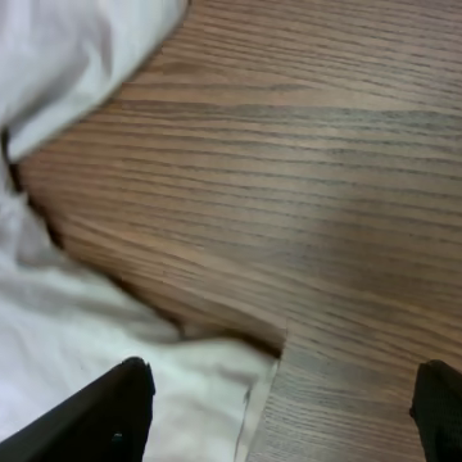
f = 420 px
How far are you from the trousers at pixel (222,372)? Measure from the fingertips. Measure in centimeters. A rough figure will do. 22 cm
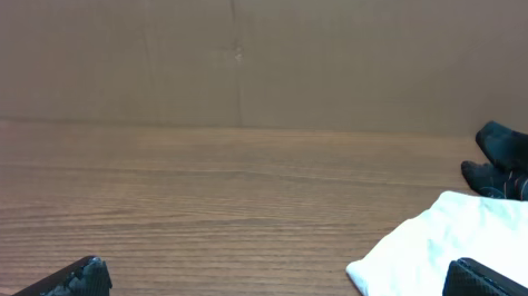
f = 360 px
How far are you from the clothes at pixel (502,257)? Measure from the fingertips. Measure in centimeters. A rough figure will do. 29 cm
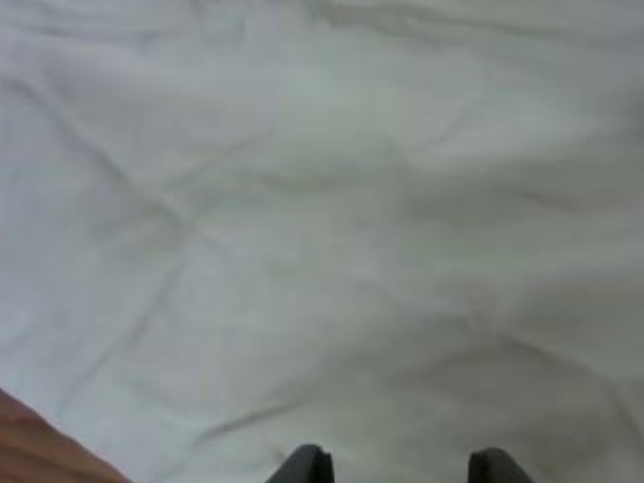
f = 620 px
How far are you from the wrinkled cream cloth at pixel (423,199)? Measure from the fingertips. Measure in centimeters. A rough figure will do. 17 cm
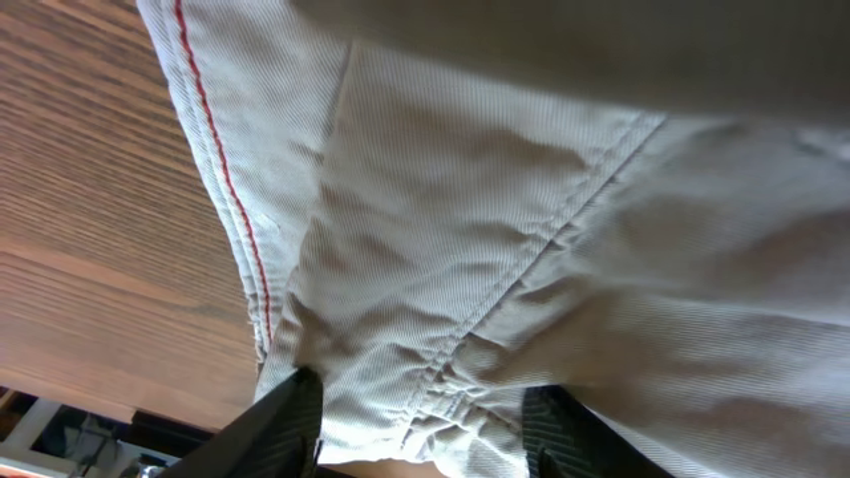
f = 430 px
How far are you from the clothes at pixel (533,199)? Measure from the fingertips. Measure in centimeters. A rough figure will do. 5 cm
